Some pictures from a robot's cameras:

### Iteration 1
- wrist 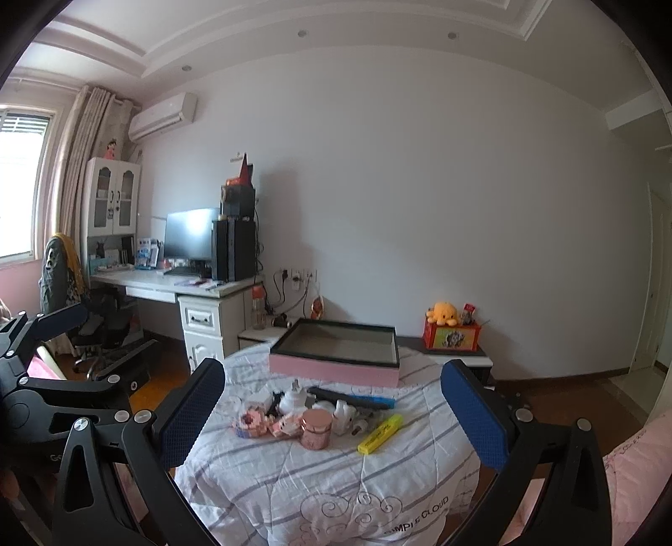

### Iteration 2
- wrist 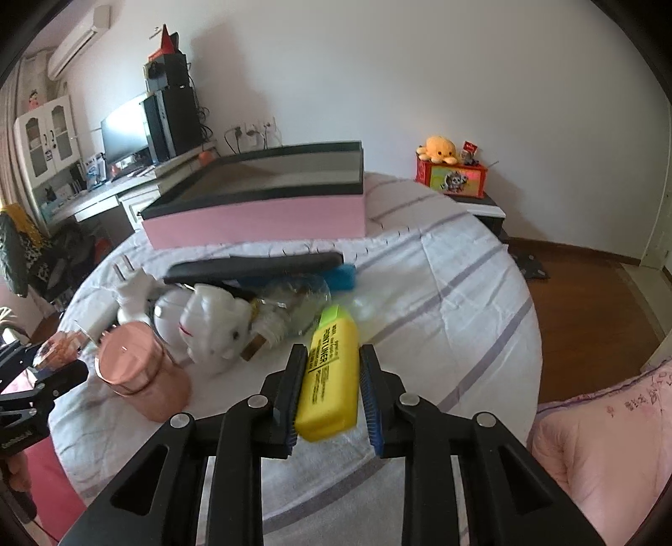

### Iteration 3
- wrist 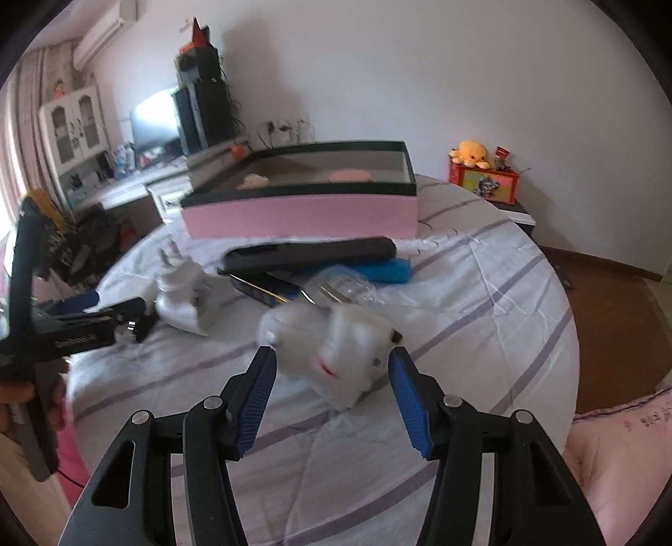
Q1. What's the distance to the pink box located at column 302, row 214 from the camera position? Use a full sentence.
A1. The depth of the pink box located at column 302, row 214 is 10.0in.

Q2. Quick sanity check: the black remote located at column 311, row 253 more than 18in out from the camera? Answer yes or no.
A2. No.

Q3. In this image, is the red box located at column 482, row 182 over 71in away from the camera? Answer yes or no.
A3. No.

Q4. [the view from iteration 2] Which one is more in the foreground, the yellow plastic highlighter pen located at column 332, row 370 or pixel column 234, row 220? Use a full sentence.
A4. Comparing the yellow plastic highlighter pen located at column 332, row 370 and pixel column 234, row 220, the smaller distance from the camera belongs to the yellow plastic highlighter pen located at column 332, row 370.

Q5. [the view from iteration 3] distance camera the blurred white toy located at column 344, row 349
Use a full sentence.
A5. Measured from the camera, the blurred white toy located at column 344, row 349 is 4.5in away.

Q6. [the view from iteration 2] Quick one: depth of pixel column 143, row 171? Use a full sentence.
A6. The distance between the lens and pixel column 143, row 171 is 35.7in.

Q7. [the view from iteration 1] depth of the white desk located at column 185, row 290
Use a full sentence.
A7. From the lens, the white desk located at column 185, row 290 is about 50.0in away.

